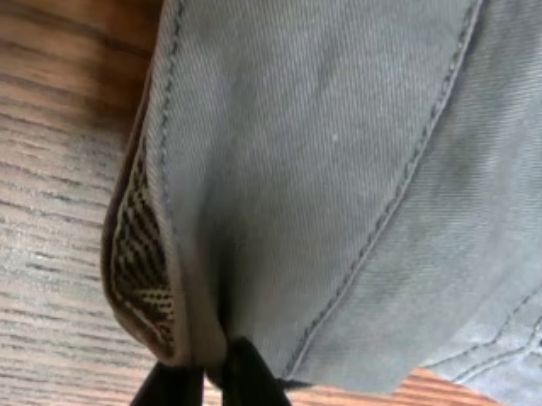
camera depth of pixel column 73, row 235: 4.4in.
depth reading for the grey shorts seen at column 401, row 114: 4.4in.
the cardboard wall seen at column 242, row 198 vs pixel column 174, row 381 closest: No cardboard wall in this image.
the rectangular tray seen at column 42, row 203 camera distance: Not in the image.
